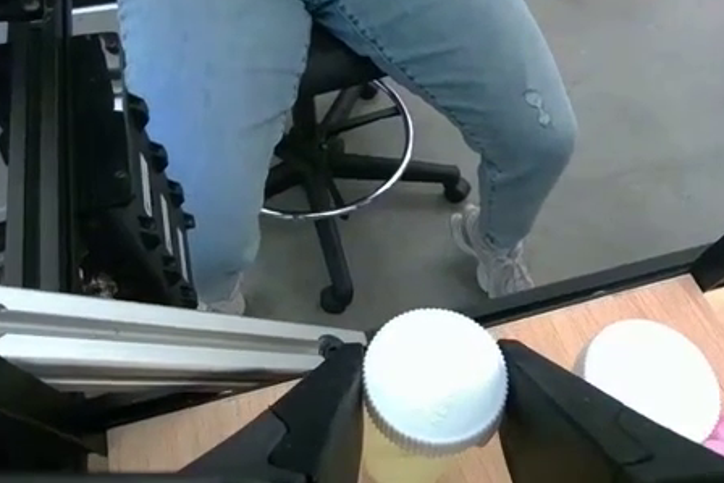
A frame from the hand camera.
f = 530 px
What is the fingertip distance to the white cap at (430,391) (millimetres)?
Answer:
17
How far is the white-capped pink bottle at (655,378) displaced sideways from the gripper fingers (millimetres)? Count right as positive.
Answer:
42
